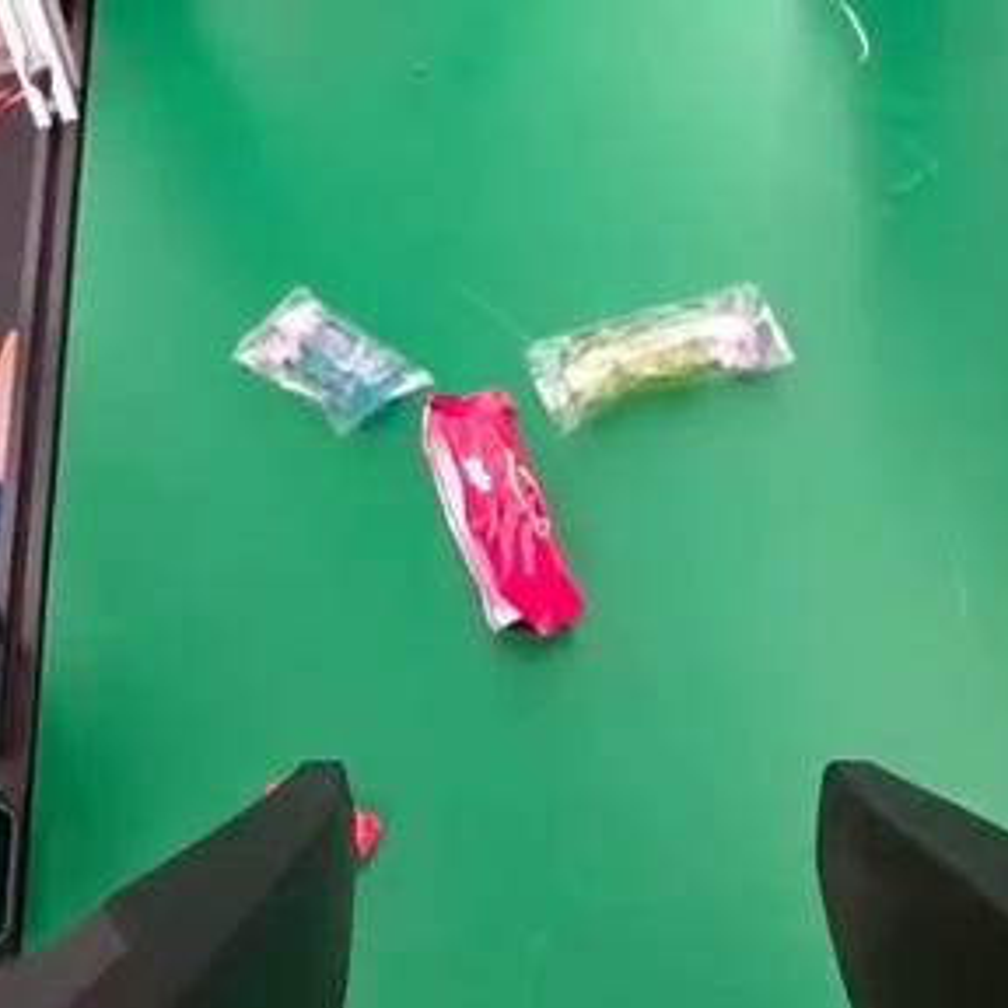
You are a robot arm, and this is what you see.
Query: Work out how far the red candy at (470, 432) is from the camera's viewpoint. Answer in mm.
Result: around 361 mm
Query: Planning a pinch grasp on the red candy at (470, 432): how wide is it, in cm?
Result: around 2.9 cm
